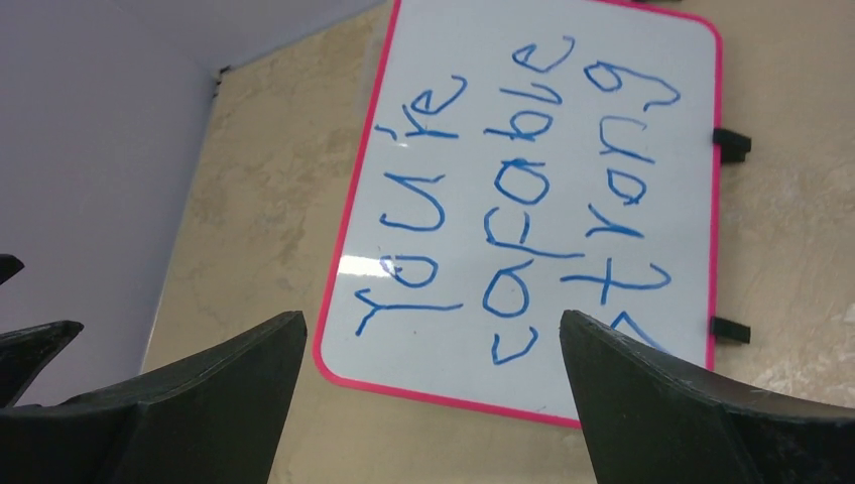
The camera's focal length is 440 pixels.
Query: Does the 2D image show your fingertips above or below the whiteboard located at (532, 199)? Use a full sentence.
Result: The fingertips appear below the whiteboard located at (532, 199) in the 2D image.
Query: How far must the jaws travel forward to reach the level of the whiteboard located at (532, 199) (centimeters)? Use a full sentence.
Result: Moving straight along its axis, the tool tip reaches the level of the whiteboard located at (532, 199) after 16.9 centimeters.
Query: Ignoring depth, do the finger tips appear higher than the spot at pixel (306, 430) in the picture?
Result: Yes.
